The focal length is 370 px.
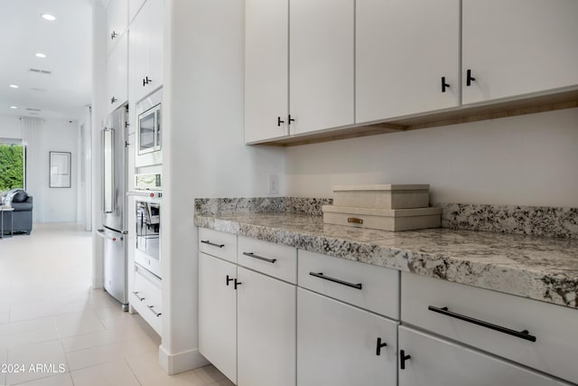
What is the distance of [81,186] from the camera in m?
10.4

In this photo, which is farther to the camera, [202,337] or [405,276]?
[202,337]

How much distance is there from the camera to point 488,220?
1.44 metres

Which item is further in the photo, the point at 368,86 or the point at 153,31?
the point at 153,31

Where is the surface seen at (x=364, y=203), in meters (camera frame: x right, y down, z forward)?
(0.33, 0.05, 1.60)

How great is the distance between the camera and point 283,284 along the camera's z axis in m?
1.47

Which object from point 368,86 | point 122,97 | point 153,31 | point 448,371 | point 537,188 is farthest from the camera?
point 122,97

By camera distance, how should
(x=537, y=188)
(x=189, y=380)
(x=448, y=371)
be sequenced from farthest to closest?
(x=189, y=380)
(x=537, y=188)
(x=448, y=371)

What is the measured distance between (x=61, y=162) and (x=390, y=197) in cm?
1149

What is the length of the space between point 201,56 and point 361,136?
3.41ft

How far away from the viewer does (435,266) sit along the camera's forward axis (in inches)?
36.1

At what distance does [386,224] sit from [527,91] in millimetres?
640

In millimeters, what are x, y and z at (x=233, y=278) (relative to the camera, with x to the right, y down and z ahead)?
(-267, 413, 1781)

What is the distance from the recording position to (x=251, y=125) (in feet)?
7.43

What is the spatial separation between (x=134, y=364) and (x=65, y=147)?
10368 millimetres

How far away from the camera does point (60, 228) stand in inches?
366

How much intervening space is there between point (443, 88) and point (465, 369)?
0.89 metres

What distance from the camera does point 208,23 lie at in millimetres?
2174

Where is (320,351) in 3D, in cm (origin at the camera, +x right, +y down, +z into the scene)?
(11, 55, 129)

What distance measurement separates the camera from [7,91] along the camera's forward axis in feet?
24.7

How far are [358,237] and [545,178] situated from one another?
698 millimetres

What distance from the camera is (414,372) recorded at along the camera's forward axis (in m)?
0.98
